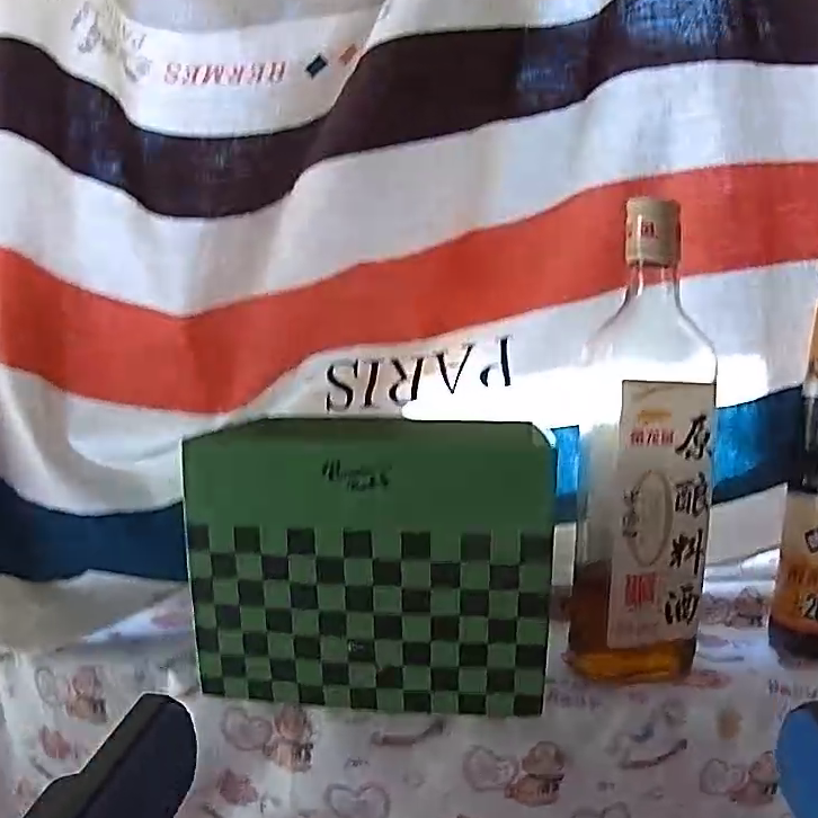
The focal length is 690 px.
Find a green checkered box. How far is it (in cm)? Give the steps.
Position in the image: (369, 565)
Edges: (188, 562), (552, 570)
Size in pixels = √((552 - 188)² + (570 - 562)²) = 364 px
Real size ≈ 17.1 cm
Depth = focal length · real size / size in pixels = 690 · 17.1 / 364 = 32.4 cm
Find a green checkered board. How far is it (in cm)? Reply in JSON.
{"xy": [305, 615], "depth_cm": 31.4}
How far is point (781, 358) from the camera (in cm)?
39.0
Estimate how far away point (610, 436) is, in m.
0.337
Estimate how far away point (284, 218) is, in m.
0.343
